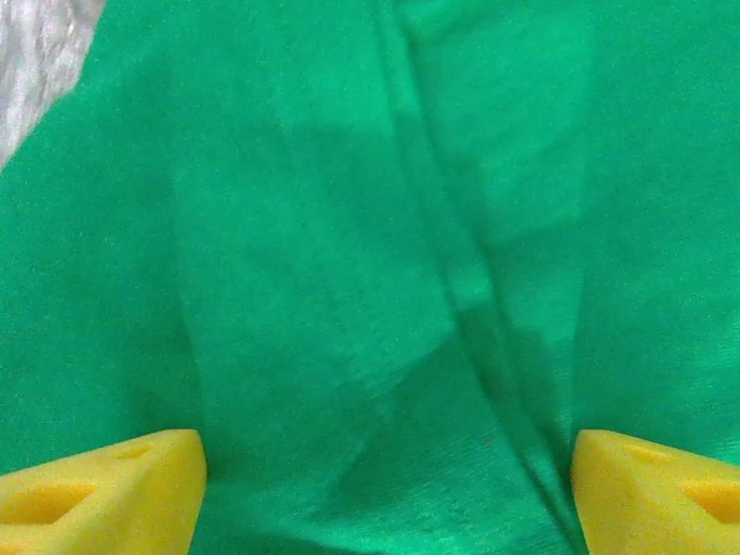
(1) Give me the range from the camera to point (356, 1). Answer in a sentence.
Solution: The depth of point (356, 1) is 95 millimeters.
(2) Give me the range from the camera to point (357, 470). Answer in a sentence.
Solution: The depth of point (357, 470) is 97 millimeters.
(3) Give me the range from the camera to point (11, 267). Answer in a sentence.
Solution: The depth of point (11, 267) is 106 millimeters.
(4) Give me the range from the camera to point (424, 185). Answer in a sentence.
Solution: The depth of point (424, 185) is 94 millimeters.
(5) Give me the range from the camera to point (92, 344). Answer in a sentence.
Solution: The depth of point (92, 344) is 104 millimeters.
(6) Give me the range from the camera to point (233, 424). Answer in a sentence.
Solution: The depth of point (233, 424) is 99 millimeters.
